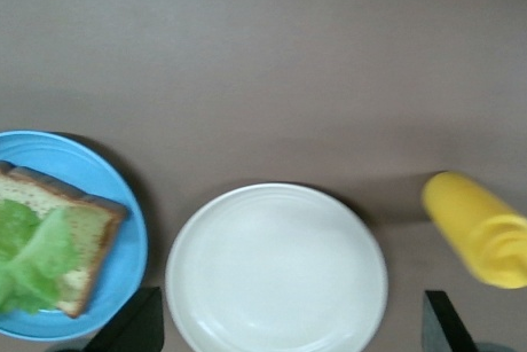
Operator: How far forward is the yellow squeeze bottle located at column 487, row 235, measured from the fingertips along where the gripper points, in cm? No need to be exact.
Robot: approx. 12 cm
Operator: How far must the arm move sideways so the gripper is aligned with the yellow squeeze bottle located at column 487, row 235, in cm? No need to be exact.
Robot: right: 11 cm
